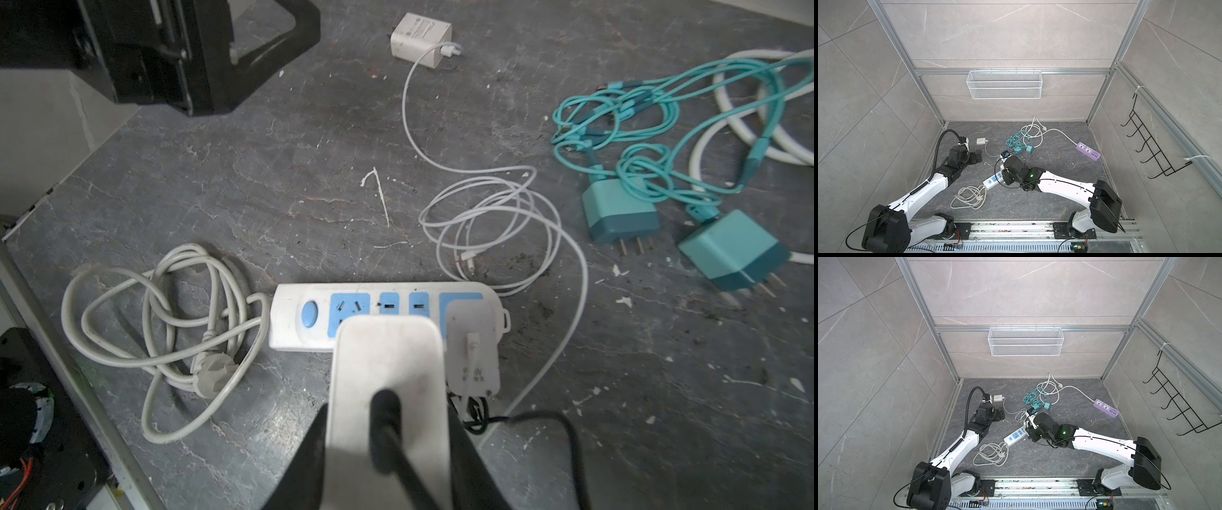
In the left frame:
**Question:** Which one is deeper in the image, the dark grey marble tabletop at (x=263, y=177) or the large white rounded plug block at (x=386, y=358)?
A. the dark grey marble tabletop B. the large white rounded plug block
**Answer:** A.

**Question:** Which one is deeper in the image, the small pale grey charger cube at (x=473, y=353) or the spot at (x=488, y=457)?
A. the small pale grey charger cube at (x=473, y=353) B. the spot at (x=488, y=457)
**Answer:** B.

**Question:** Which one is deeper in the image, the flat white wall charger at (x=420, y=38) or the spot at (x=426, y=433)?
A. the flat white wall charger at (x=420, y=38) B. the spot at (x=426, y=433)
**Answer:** A.

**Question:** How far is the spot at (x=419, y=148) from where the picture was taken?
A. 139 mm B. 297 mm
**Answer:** B.

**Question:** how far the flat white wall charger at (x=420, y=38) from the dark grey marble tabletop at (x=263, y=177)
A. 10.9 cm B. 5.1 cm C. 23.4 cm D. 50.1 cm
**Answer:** C.

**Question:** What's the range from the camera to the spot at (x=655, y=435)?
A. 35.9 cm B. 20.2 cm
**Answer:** B.

